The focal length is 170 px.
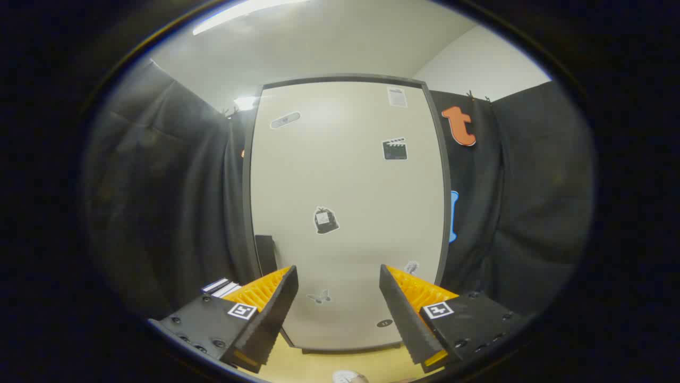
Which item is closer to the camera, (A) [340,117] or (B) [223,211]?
(A) [340,117]

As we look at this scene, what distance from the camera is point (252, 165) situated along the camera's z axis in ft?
0.764

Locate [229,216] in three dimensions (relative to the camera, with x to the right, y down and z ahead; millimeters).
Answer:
(-620, 110, 793)

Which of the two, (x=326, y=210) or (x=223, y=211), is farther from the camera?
(x=223, y=211)

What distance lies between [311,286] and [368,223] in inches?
5.70

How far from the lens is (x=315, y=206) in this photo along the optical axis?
236mm

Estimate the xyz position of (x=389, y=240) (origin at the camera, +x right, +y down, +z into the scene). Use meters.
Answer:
(0.065, 0.070, 0.239)

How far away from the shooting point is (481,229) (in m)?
0.578

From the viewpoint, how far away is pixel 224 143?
0.823 metres

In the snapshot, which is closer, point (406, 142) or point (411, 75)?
point (406, 142)

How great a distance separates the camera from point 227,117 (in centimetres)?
81.8

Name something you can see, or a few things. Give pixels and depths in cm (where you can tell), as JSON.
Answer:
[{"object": "yellowish floor", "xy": [318, 367]}, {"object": "dark handle", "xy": [265, 255], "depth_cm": 22.7}, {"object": "shoe cabinet", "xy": [346, 213], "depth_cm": 23.7}]

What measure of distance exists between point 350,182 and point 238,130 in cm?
99.2

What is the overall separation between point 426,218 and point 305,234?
0.179m

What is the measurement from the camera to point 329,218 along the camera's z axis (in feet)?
0.775

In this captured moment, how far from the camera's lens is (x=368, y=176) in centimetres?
23.8

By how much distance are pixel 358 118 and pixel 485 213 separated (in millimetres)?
701

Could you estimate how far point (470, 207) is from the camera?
1.929 ft
